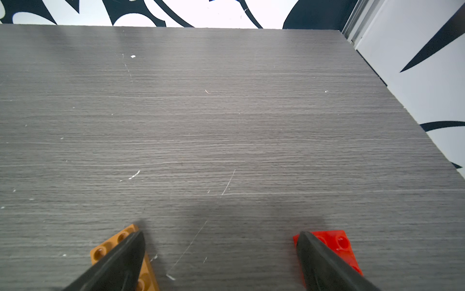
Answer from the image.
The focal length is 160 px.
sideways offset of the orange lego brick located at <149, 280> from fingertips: 51 mm left
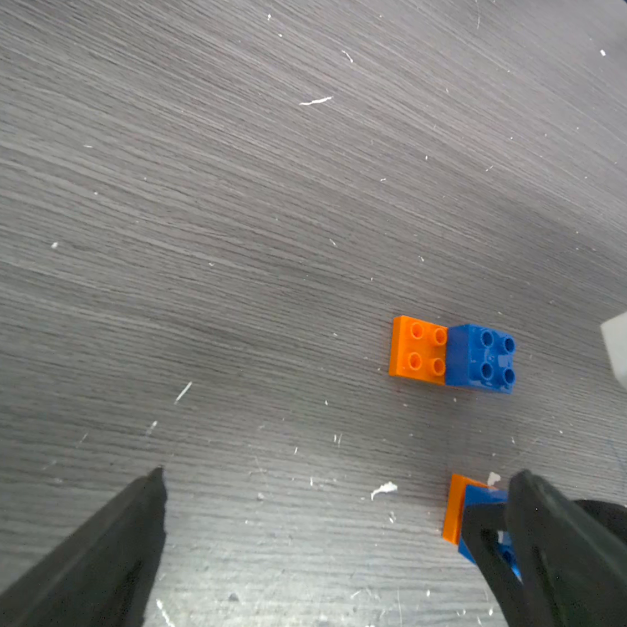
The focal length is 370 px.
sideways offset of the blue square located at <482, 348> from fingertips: 86 mm right
